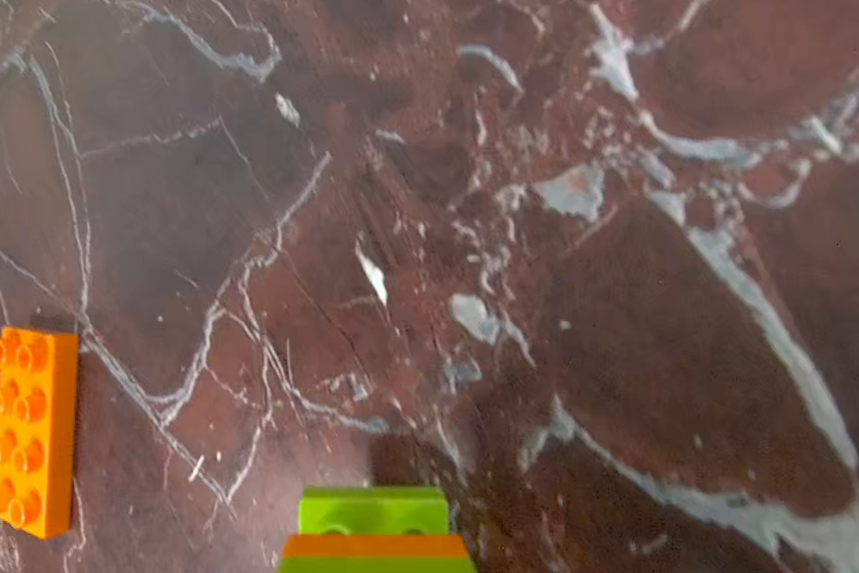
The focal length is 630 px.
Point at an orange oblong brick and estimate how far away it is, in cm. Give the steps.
Pixel: (307, 543)
Edges: (284, 545), (464, 545)
Size in the image = 464 - 284 = 180 px
Physical size: about 3.1 cm
Distance from the camera = focal length * physical size / size in the image = 630 * 3.1 / 180 = 10.8 cm
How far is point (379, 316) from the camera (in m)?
0.150
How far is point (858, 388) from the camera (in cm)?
10.2
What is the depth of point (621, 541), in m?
0.121
